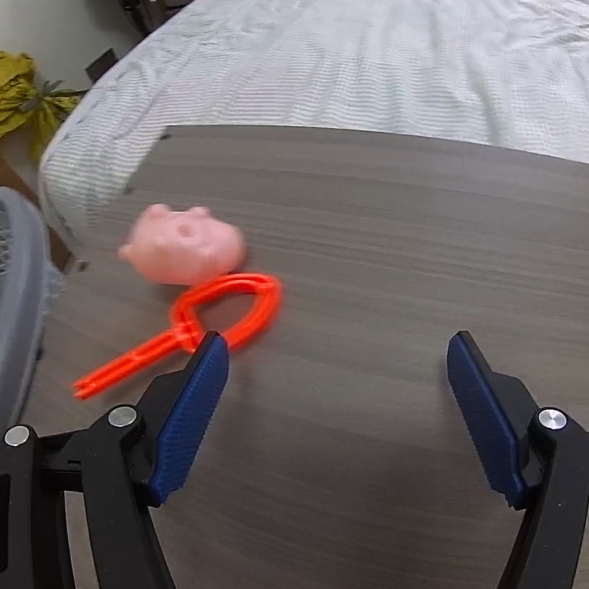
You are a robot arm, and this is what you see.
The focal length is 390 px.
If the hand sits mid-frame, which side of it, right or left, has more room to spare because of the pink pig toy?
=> Right.
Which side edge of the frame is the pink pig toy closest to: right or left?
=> Left.
